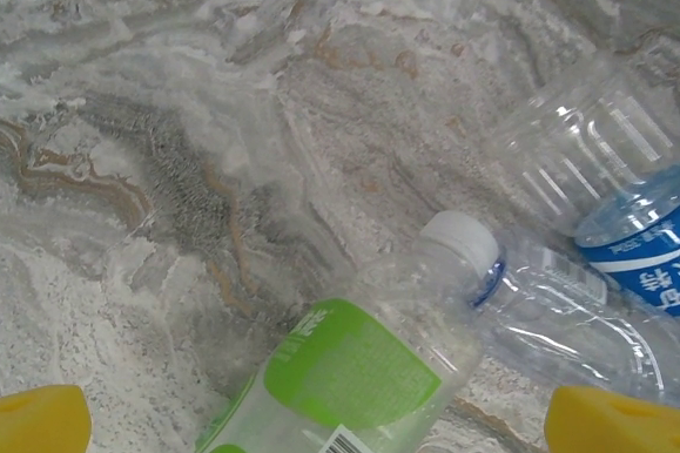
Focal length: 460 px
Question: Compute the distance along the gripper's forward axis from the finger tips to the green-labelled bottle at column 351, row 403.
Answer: I'd say 4.1 centimeters.

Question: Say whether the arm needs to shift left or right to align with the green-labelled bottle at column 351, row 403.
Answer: Hmm, right.

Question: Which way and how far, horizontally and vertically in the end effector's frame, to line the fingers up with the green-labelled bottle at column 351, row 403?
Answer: It's 1.2 centimeters to the right and 3.9 centimeters down.

